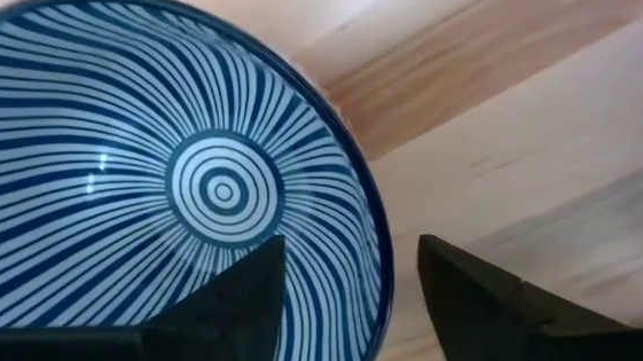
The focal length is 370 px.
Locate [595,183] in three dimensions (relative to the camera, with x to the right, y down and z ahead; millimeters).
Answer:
(109, 1, 147)

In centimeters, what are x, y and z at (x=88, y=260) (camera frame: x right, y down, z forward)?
(-9.0, 3.1, 14.1)

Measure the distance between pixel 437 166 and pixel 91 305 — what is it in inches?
5.81

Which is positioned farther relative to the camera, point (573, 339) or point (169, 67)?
point (169, 67)

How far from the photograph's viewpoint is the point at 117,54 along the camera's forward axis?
118mm

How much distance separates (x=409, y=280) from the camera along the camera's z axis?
0.549 feet

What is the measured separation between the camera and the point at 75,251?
139 mm

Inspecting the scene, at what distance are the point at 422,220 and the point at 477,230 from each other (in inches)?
0.94

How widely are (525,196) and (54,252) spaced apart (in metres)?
0.185

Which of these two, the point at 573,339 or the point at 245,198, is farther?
the point at 245,198

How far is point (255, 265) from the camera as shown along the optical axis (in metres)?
0.083

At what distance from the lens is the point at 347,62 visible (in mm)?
150

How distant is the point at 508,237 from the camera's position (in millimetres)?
157

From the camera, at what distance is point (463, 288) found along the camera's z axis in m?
0.078

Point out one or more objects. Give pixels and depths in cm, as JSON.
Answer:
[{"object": "small blue-striped bowl", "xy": [166, 196], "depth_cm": 14.9}]

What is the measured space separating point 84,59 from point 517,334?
13.7 cm

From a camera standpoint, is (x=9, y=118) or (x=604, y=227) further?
(x=604, y=227)

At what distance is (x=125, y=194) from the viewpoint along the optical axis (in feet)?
0.475
